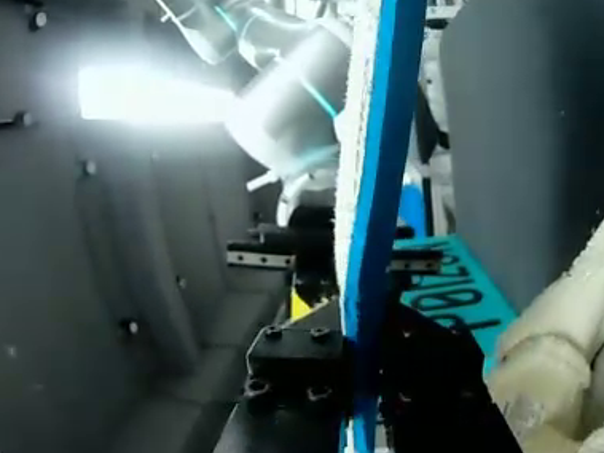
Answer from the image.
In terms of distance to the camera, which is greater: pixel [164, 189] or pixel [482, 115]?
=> pixel [164, 189]
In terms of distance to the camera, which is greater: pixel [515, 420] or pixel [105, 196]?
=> pixel [105, 196]
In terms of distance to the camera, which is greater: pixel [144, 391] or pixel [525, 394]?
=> pixel [144, 391]
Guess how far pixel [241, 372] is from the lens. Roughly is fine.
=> 3.8 metres
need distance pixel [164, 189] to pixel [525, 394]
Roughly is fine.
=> 3.7 metres
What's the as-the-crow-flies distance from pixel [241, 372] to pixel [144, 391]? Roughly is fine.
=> 1.2 metres
